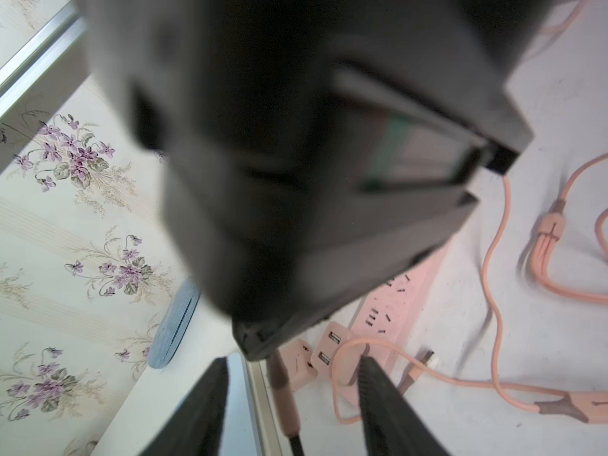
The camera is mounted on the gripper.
From the hand's current position, the pink power strip located at (x=386, y=317) is to the right.
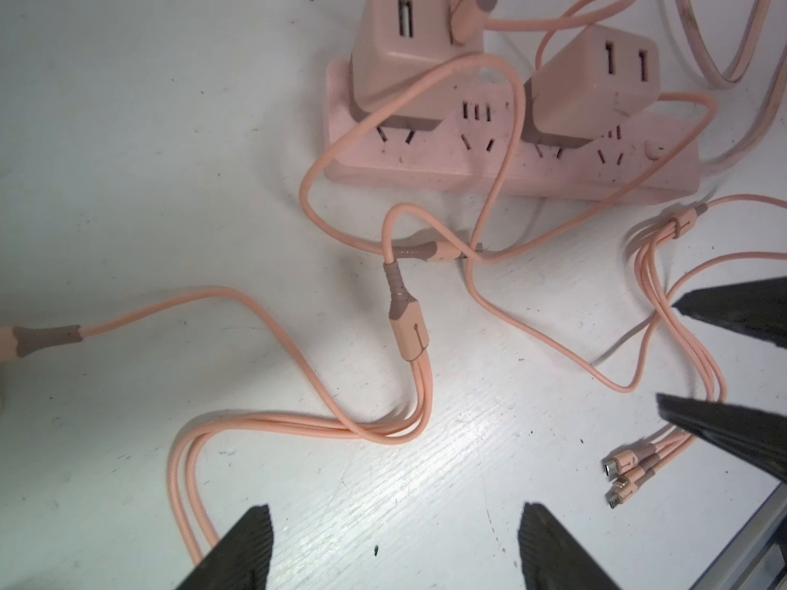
From the hand's current position, the pink power strip located at (x=449, y=158) is to the right.
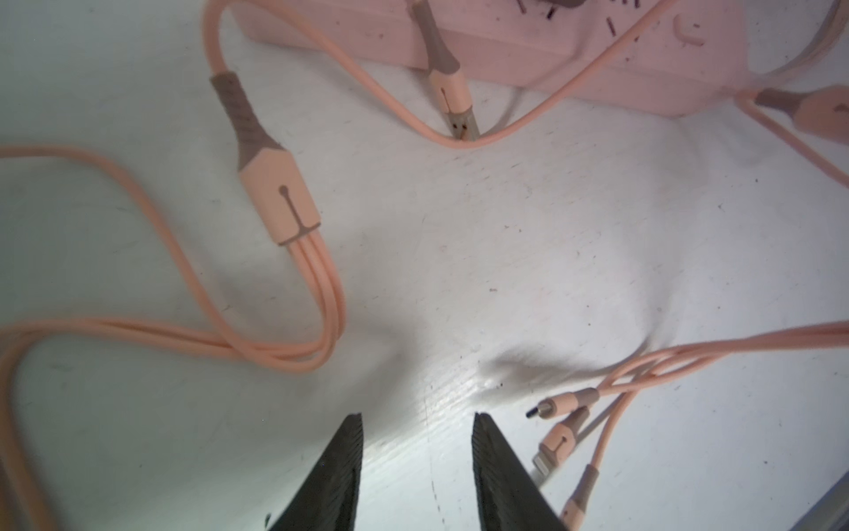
From the hand's current position, the pink power strip located at (x=682, y=67) is to the right.
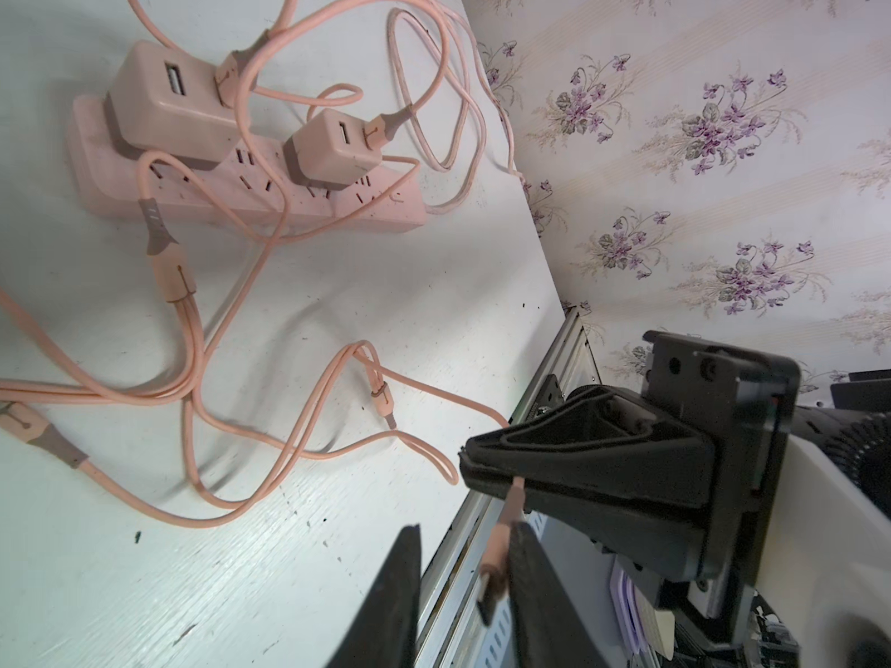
From the hand's current position, the pink power strip located at (x=241, y=184) is to the left.
